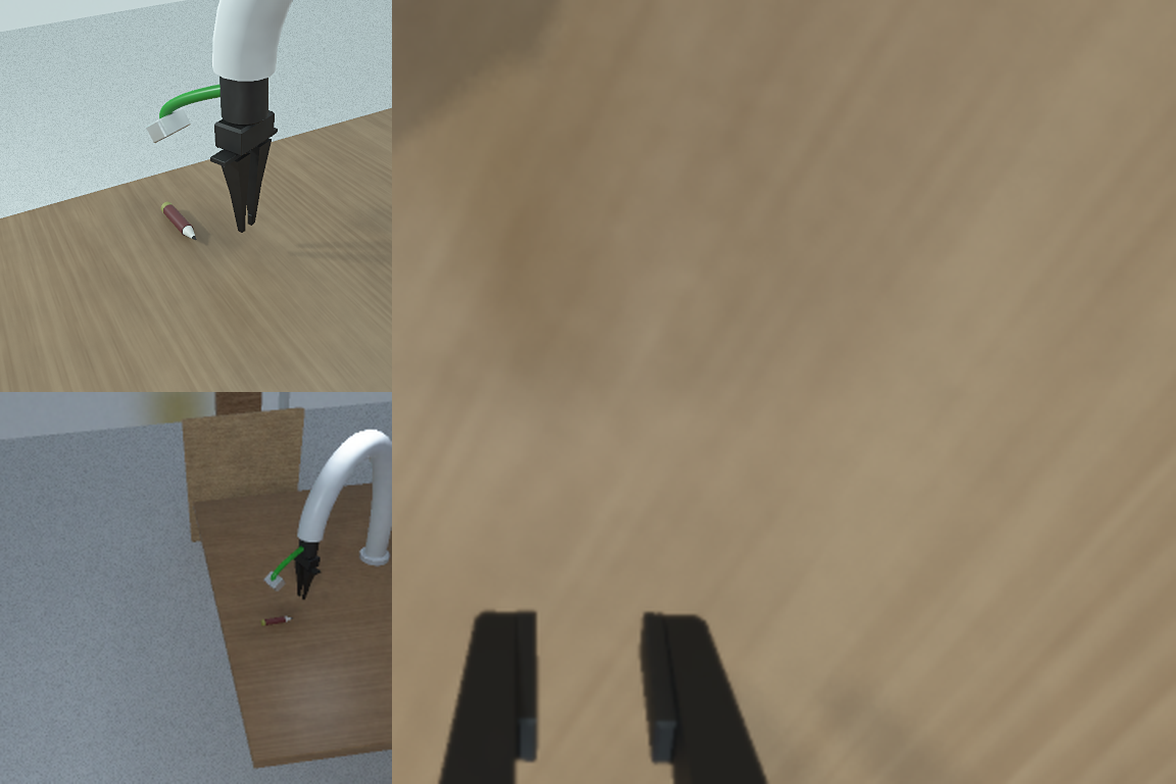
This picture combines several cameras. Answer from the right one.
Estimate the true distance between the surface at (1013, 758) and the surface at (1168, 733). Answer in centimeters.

2.4 cm

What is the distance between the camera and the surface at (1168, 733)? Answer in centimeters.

22.0 cm

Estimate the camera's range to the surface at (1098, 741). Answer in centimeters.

21.9 cm

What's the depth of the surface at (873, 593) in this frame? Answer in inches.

7.5 in

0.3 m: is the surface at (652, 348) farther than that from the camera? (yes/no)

no

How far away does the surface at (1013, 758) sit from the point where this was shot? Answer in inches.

8.6 in

